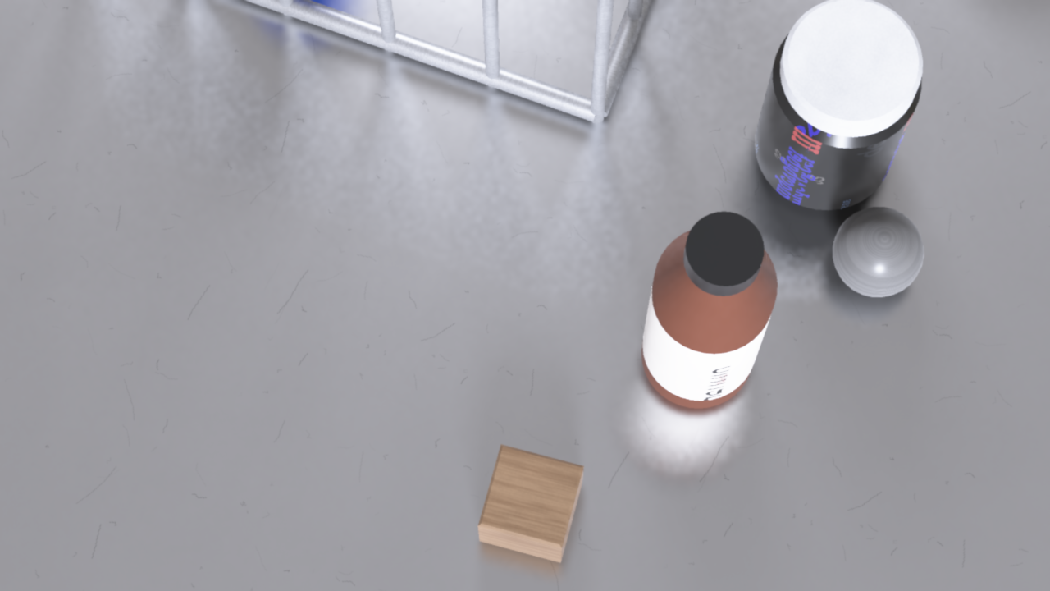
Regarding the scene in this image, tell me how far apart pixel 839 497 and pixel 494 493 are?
6.08 inches

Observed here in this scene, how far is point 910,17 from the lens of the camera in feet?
3.57

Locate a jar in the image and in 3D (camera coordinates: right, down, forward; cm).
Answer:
[838,103], at (12.8, -7.8, 96.3)

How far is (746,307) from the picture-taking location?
91.9 cm

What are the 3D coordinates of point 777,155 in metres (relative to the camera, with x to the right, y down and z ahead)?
(0.110, -0.061, 1.025)

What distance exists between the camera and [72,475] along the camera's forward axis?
3.372 feet

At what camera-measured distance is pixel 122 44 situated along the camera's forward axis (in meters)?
1.08

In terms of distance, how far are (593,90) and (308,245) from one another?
0.478 feet

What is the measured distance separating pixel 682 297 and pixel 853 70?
0.13 metres

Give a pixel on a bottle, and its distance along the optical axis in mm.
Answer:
(708, 311), 918 mm

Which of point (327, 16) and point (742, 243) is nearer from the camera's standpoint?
point (742, 243)

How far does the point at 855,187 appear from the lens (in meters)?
1.03

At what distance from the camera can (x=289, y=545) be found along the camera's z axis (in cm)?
101.9

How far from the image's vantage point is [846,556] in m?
1.02

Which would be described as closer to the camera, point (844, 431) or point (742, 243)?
point (742, 243)

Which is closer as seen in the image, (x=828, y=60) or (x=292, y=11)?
(x=828, y=60)

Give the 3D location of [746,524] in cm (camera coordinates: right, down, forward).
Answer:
(9.6, 9.9, 102.1)

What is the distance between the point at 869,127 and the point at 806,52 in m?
0.04

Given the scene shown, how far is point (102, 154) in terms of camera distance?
1.07 metres
